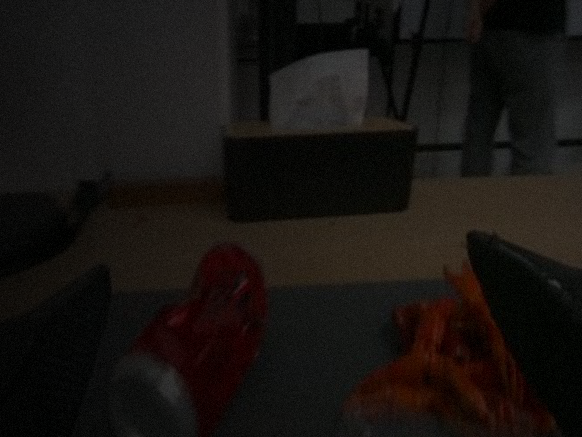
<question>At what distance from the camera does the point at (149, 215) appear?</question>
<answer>Around 53.3 cm.</answer>
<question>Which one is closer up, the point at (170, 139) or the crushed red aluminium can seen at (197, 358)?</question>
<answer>The crushed red aluminium can seen at (197, 358), it seems.</answer>
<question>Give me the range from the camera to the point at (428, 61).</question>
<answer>Somewhere near 265.9 cm.</answer>
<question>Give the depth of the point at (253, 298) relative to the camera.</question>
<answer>Somewhere near 30.2 cm.</answer>
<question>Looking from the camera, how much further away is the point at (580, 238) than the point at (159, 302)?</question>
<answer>Depth difference is 12.1 cm.</answer>
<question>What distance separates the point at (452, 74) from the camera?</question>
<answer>Around 269.8 cm.</answer>
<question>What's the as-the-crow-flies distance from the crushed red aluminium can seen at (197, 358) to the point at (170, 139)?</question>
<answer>That's roughly 36.1 cm.</answer>
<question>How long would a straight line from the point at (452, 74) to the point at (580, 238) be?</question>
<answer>About 240.0 cm.</answer>
